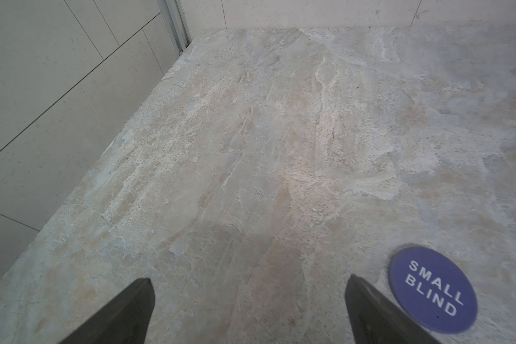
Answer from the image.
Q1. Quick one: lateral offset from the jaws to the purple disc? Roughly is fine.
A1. right: 0.12 meters

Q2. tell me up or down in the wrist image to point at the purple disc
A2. down

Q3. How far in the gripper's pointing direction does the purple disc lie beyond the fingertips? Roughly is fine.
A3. 0.02 meters

